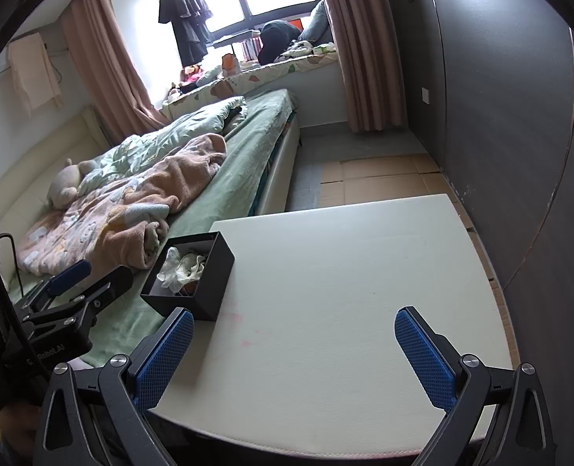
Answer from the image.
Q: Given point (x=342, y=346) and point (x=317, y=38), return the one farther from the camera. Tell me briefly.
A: Point (x=317, y=38).
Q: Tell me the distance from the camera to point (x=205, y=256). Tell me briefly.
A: Roughly 360 mm from the viewpoint.
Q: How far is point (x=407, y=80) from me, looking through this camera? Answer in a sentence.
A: It's 1236 mm away.
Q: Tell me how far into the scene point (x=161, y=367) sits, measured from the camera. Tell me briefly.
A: Approximately 73 mm.
